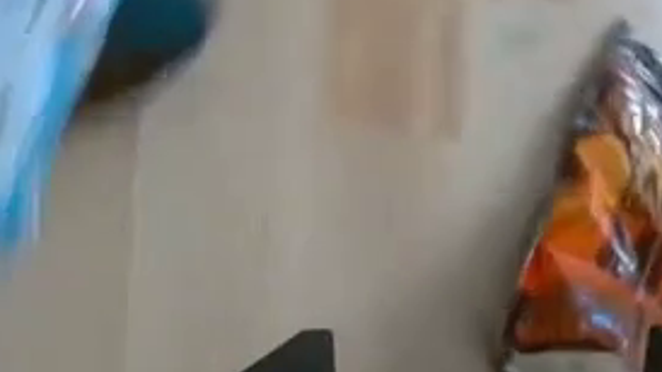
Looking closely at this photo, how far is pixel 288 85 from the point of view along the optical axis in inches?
8.11

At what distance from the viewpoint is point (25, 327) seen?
17.5cm

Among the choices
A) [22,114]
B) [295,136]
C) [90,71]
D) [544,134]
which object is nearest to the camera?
[22,114]

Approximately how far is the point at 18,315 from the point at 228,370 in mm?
46

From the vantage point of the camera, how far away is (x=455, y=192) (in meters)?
0.216

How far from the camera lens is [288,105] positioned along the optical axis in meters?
0.205

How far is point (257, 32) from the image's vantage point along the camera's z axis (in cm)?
20.6

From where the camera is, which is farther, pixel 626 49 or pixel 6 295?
pixel 626 49

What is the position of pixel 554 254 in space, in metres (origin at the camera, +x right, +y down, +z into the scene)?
(0.058, 0.018, 0.198)

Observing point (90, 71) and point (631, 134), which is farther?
point (631, 134)

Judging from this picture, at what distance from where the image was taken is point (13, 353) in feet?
0.569

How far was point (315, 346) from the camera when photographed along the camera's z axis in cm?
9.9

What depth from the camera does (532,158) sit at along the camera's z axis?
0.227m

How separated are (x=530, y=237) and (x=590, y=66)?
0.199 feet

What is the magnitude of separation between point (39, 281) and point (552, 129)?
144 millimetres

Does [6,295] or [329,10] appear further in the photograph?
[329,10]

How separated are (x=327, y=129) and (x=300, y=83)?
0.044ft

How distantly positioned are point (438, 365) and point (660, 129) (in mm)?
106

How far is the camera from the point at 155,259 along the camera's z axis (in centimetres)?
18.7

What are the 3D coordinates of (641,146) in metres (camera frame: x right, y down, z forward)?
(0.095, -0.012, 0.232)

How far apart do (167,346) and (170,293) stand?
0.012m

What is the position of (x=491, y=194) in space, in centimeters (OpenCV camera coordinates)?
(4.6, 0.2, 22.0)

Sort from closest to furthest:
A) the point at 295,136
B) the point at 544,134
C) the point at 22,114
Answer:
the point at 22,114
the point at 295,136
the point at 544,134
